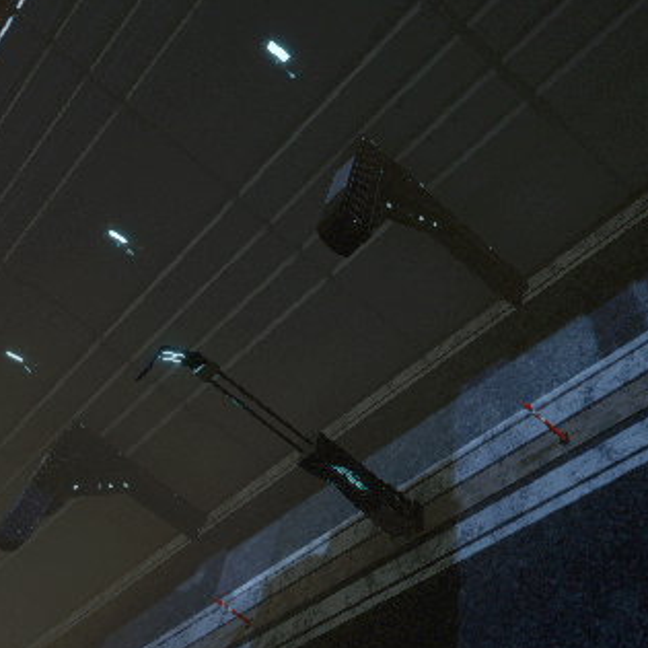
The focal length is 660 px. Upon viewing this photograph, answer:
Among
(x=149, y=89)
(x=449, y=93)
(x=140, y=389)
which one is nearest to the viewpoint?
(x=449, y=93)

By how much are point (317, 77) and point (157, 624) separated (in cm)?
1479

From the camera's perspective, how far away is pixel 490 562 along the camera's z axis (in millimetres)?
10700

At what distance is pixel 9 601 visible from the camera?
26.2 meters

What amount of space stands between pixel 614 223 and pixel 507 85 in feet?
11.9

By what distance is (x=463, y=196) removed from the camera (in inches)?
533

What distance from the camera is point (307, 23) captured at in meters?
12.0

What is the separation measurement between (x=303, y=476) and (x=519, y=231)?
816cm

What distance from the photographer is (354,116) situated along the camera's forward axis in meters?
12.8

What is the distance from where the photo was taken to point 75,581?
81.0 ft

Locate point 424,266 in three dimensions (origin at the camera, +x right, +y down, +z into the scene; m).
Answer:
(2.28, -1.39, 14.96)

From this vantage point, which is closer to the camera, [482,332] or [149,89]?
[149,89]

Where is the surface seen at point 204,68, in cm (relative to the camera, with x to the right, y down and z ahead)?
(-249, -532, 1292)

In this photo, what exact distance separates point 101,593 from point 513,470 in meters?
18.0

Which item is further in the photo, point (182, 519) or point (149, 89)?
point (182, 519)

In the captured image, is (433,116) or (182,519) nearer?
(433,116)

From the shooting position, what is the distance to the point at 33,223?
619 inches

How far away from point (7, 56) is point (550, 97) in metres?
11.3

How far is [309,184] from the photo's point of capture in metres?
14.0

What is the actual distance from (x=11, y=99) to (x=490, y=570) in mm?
13220

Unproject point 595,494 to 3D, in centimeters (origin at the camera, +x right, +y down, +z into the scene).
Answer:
(377, 226, 982)

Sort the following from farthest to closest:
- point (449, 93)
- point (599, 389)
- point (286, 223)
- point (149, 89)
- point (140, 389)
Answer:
point (140, 389), point (286, 223), point (149, 89), point (449, 93), point (599, 389)

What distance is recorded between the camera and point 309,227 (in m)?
14.6
